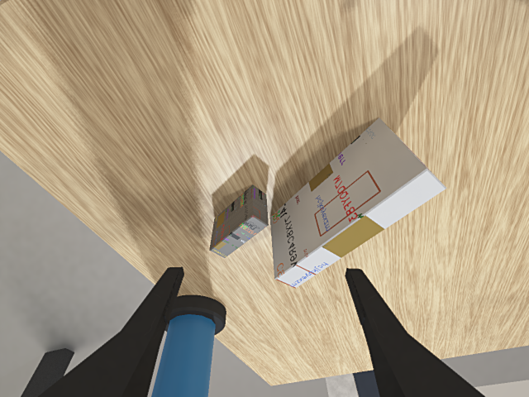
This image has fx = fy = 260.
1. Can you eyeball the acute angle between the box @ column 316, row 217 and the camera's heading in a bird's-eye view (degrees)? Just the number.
41
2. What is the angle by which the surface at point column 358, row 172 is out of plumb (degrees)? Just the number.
0
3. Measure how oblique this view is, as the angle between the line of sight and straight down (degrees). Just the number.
40
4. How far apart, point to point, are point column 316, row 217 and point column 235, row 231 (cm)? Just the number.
6.7
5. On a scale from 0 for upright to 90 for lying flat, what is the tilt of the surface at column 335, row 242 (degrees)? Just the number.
89
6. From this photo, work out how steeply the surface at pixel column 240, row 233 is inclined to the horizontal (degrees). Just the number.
1
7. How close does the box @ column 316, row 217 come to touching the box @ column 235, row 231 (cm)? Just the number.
2.1
